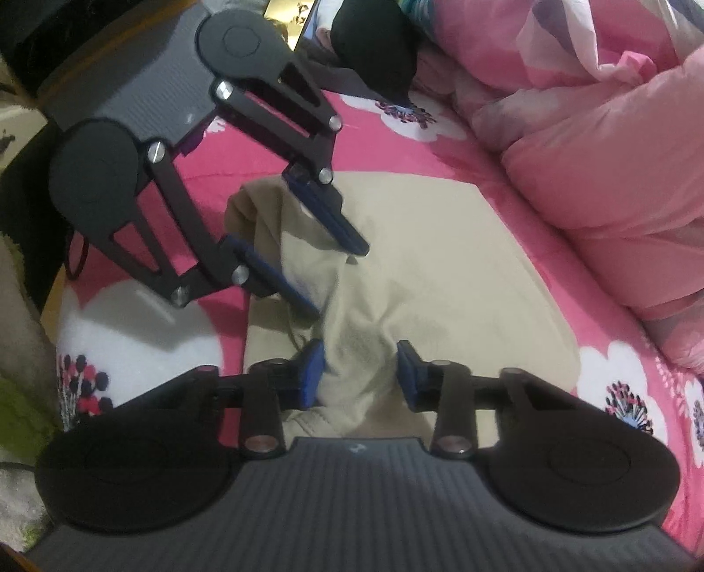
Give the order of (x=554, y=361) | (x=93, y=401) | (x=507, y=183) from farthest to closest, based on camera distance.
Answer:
1. (x=507, y=183)
2. (x=554, y=361)
3. (x=93, y=401)

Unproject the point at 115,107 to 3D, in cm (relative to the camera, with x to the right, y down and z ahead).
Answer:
(-9.2, -6.3, 8.7)

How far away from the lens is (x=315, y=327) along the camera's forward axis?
16.1 cm

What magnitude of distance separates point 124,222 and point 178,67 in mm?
66

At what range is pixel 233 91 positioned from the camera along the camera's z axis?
0.114 m

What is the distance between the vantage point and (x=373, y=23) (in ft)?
1.569

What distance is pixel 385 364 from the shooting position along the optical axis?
15.0 cm

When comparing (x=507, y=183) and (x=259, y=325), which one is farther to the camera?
(x=507, y=183)

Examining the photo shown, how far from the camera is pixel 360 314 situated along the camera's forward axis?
0.172 metres

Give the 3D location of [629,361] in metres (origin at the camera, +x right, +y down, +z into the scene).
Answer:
(0.382, 0.122, 0.331)

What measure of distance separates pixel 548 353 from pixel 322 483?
0.252 metres

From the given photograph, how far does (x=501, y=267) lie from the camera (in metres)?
0.265

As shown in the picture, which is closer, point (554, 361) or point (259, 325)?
point (259, 325)

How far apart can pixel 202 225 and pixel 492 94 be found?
1.796 ft

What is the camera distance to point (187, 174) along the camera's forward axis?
0.250 metres

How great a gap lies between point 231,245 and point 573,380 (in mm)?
282

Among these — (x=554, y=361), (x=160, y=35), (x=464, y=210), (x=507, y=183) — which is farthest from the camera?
(x=507, y=183)

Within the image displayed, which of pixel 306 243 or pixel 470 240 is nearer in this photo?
pixel 306 243

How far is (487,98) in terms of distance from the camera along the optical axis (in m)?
0.483

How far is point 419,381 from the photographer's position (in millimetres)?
99

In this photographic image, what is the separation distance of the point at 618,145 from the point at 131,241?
477 mm

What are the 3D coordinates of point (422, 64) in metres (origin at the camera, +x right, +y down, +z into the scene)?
(0.149, -0.478, 0.629)

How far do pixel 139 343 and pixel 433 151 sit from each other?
1.507ft
